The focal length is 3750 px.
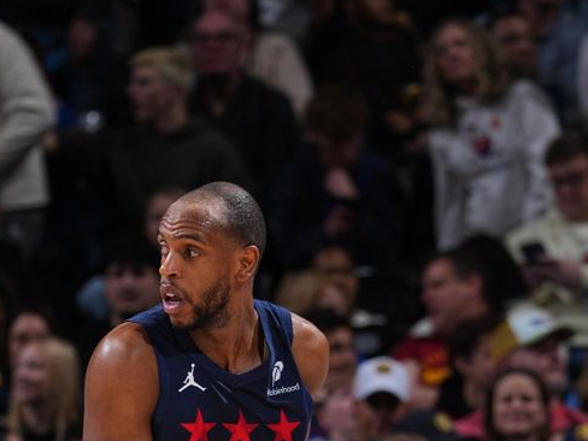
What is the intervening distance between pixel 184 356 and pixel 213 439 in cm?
25

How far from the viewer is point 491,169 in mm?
23025

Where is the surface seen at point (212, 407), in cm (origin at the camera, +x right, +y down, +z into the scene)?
(-22, 52, 1030)

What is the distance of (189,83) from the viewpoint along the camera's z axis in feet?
74.5

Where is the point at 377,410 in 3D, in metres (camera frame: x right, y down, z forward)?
(0.43, 0.98, 19.34)

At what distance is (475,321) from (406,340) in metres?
1.23

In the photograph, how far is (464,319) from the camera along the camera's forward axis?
20.4m

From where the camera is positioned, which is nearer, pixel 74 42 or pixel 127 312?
pixel 127 312

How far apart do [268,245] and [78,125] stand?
8.63ft

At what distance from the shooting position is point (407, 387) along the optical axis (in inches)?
774

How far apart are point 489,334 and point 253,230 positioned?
9.56m

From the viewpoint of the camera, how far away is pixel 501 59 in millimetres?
22816

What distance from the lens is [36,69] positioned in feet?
75.3

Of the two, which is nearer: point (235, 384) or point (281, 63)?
point (235, 384)

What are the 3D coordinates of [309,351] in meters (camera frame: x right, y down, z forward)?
(0.04, 0.38, 10.99)

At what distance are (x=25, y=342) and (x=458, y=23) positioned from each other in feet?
13.2

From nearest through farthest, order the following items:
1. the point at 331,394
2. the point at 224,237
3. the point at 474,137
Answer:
the point at 224,237 → the point at 331,394 → the point at 474,137

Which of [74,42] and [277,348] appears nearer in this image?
[277,348]

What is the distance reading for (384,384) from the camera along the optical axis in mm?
19404

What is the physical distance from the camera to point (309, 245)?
22222mm

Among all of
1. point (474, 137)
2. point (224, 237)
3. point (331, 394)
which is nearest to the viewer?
point (224, 237)

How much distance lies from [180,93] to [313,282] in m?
1.91

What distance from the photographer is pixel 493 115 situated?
2295 centimetres
